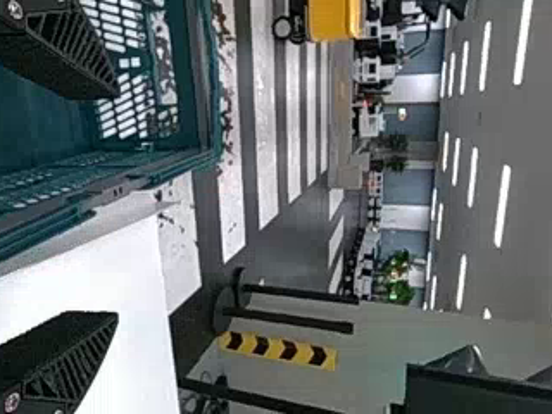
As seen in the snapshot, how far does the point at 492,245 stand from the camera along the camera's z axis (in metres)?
6.08

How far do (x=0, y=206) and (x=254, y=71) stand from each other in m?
2.89

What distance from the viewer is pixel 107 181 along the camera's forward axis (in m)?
0.26

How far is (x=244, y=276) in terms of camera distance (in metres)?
2.90

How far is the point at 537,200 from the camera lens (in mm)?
4449

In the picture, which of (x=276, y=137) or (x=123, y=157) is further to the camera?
(x=276, y=137)

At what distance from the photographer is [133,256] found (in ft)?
1.64

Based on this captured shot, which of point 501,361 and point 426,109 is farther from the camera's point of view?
point 426,109

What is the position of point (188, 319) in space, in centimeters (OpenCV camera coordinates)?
(-50.5, 65.4, 214.3)

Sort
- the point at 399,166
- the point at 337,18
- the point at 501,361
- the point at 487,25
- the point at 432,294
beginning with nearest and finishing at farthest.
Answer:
the point at 501,361, the point at 337,18, the point at 487,25, the point at 432,294, the point at 399,166

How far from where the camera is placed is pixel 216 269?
2.46m

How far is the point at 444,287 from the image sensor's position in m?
10.08

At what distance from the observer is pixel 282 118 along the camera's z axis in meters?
3.68

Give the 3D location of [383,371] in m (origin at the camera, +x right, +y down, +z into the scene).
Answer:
(0.639, 0.983, 2.253)

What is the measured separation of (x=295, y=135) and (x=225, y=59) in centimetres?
190.7

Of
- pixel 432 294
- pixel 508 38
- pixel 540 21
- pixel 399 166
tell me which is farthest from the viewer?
pixel 399 166

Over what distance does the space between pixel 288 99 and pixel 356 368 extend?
2.64 m

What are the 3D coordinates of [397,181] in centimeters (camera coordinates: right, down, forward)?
(454.2, -94.2, 1425.2)

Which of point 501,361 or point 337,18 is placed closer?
point 501,361

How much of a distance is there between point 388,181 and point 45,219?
14.86 meters

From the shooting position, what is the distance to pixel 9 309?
33.3 centimetres

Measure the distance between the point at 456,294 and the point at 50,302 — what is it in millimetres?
9308

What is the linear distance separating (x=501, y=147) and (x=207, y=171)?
548.4 cm
